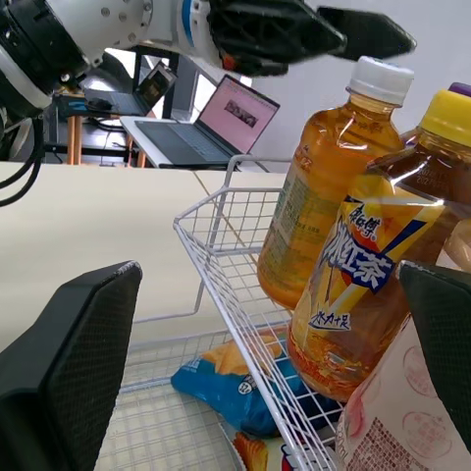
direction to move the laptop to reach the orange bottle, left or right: right
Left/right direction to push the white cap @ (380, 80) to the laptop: left.
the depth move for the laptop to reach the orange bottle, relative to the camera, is closer
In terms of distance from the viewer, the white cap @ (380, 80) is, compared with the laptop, closer.
